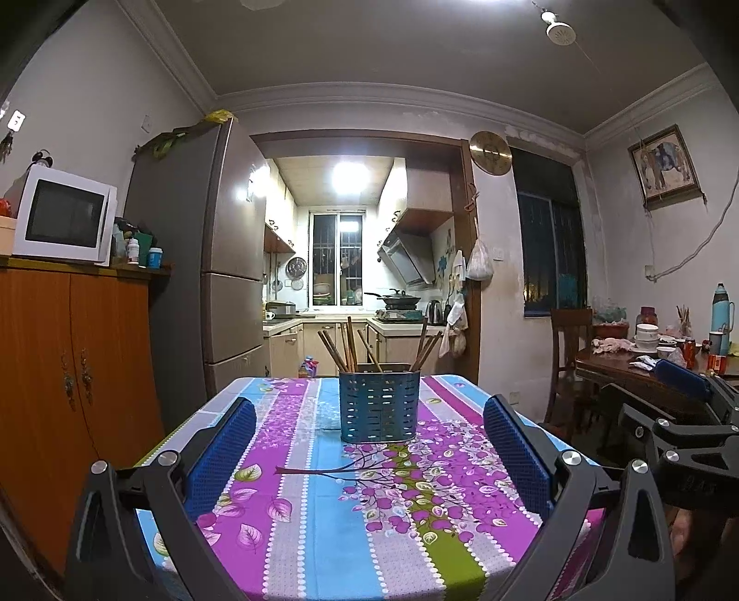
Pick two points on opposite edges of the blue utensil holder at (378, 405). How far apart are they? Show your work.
Actual size ≈ 14.3 cm
Edge pixels: (340, 404), (417, 402)
Size in the image = √((417 − 340)² + (404 − 402)²) = 77 px
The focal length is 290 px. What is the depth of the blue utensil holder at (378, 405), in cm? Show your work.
Distance from the camera = focal length × actual size ÷ size in the image = 290 × 14.3 ÷ 77 = 53.9 cm
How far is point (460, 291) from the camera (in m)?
1.81
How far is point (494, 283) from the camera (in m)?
1.72
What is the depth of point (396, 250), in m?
2.90
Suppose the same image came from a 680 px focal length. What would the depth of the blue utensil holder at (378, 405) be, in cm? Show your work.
Distance from the camera = focal length × actual size ÷ size in the image = 680 × 14.3 ÷ 77 = 126.3 cm
